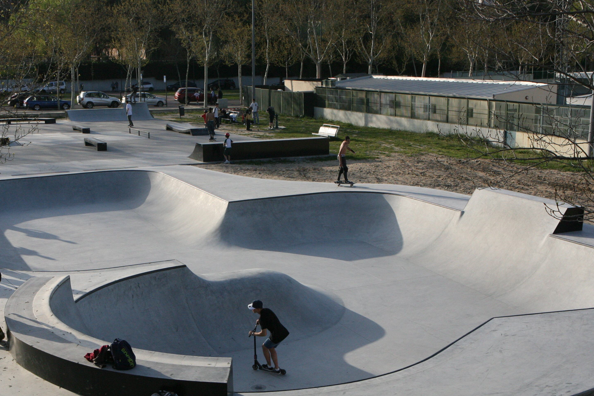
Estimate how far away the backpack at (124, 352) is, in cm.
661.7
